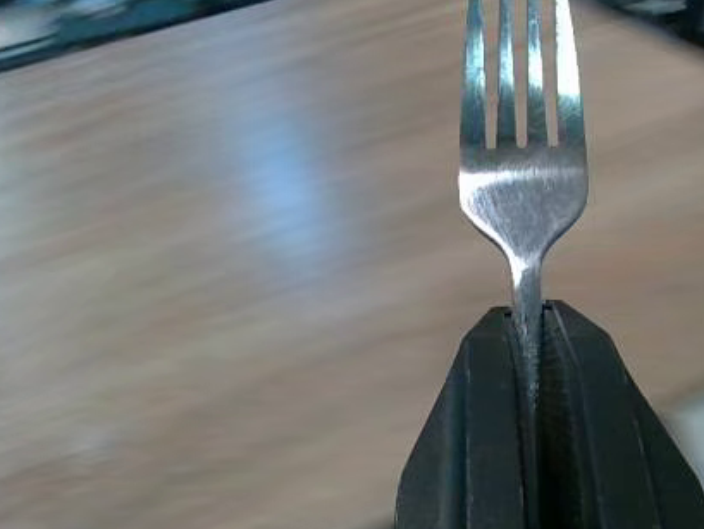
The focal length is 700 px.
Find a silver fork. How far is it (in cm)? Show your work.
Position in the image: (524, 193)
Edges: (460, 187), (588, 179)
Size in pixels = √((588 - 460)² + (187 - 179)²) = 128 px
Physical size ≈ 2.3 cm
Depth = focal length · physical size / size in pixels = 700 · 2.3 / 128 = 12.6 cm
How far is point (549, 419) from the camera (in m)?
0.084
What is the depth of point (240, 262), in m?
0.340
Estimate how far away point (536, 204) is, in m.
0.120
